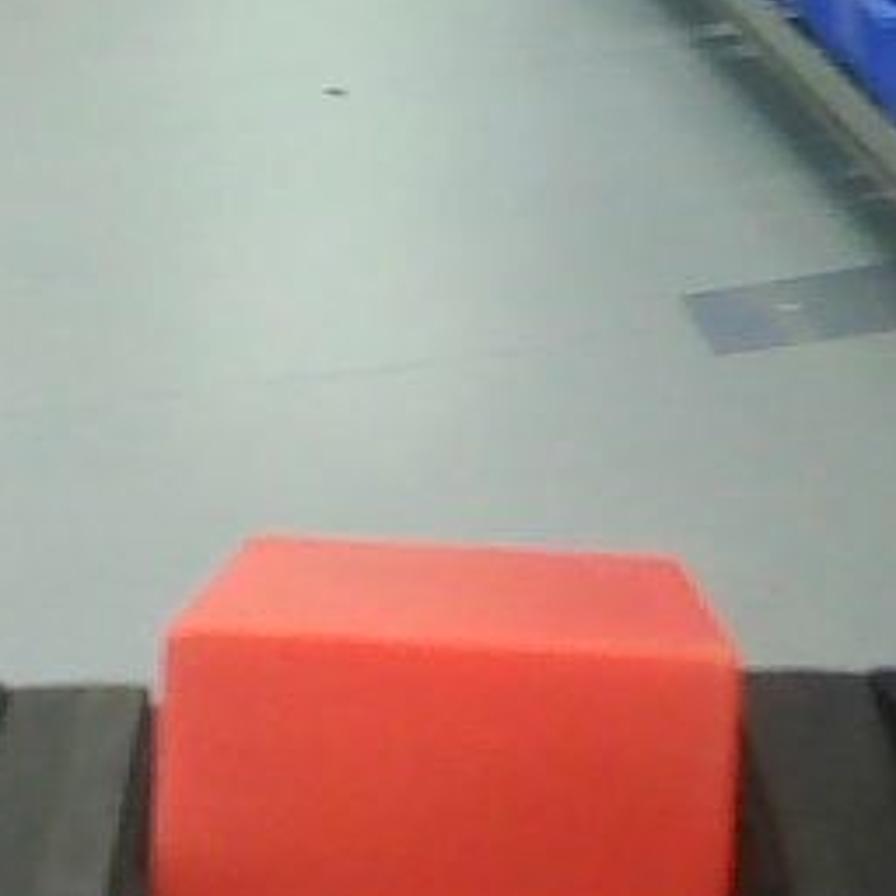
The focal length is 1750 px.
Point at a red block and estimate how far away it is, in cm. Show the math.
Location: (446, 768)
Edges: (154, 856), (730, 890)
Apparent size = sqrt((730 - 154)**2 + (890 - 856)**2) = 577 px
Physical size ~ 3.5 cm
Depth = focal length * physical size / apparent size = 1750 * 3.5 / 577 = 10.6 cm
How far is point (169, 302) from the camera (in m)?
2.102
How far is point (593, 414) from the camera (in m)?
1.734
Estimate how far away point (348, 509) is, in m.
1.720
